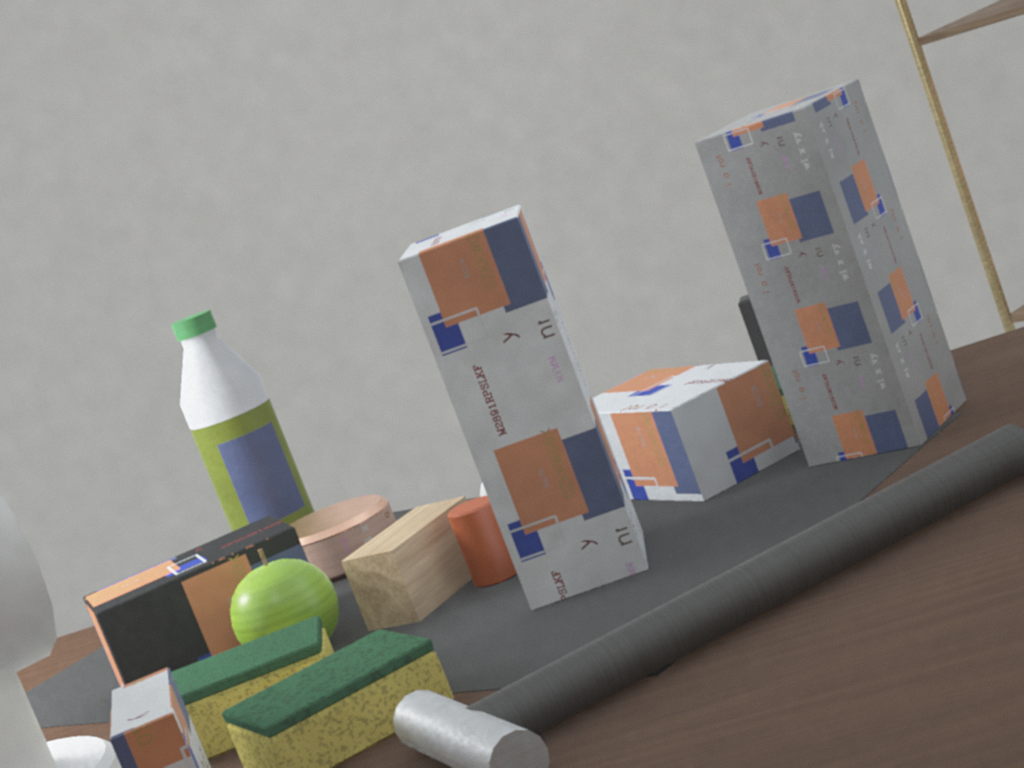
camera depth of the hammer seen at (698, 615) (centimeters): 87
camera-to-bottle seen at (236, 429) distance (centimeters): 137
3D distance between the box seen at (525, 407) and the bottle seen at (236, 429) (centimeters): 41
the sponge seen at (335, 703) depth value (centimeters): 90
distance from the sponge seen at (335, 703) to the hammer seen at (698, 615) (centimeters): 18
